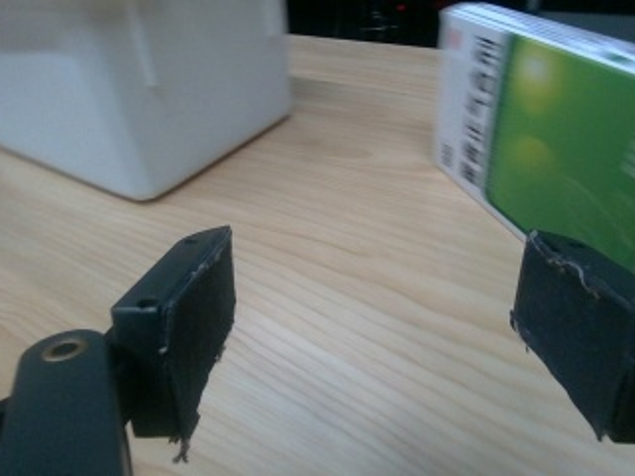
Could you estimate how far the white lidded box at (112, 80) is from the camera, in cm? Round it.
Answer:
It's roughly 22 cm from the lens.
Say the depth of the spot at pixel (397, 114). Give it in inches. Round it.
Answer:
It's about 14 in away.
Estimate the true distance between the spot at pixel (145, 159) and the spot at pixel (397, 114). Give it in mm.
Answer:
About 196 mm.
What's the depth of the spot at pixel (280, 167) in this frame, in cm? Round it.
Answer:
Roughly 29 cm.
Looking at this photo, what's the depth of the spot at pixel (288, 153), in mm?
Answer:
I'd say 306 mm.
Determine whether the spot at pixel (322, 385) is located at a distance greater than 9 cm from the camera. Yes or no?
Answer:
Yes.
